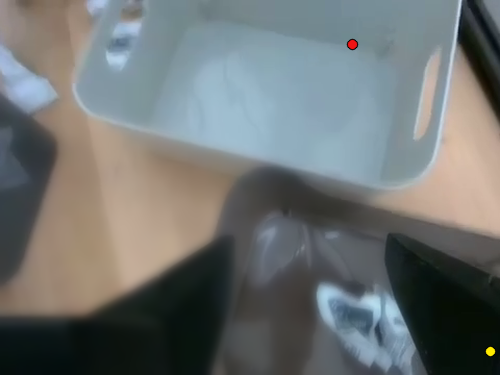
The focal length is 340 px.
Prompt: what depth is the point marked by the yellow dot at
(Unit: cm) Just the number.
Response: 5.8

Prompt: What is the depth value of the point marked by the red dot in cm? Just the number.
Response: 25.8

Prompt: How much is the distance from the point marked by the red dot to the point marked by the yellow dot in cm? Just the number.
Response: 24.8

